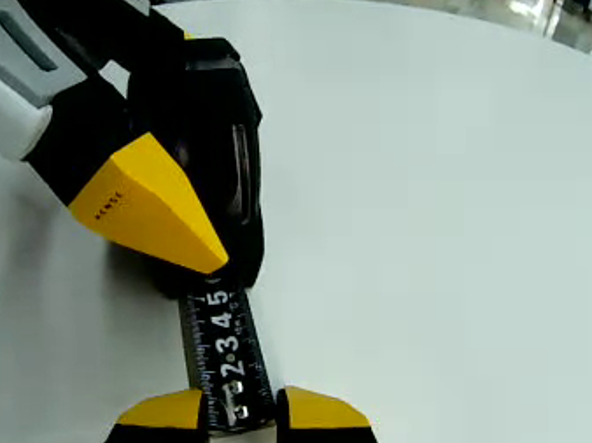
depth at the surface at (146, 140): 9.8 cm
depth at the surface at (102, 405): 11.4 cm
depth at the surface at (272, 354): 14.0 cm
